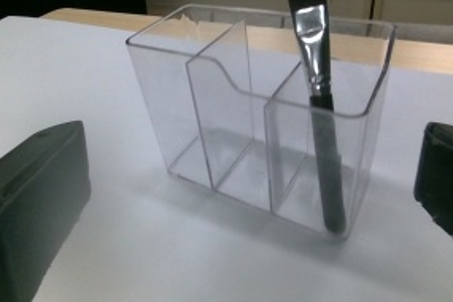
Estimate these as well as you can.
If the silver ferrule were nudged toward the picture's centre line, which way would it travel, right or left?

Left.

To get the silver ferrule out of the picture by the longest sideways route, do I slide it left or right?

Left.

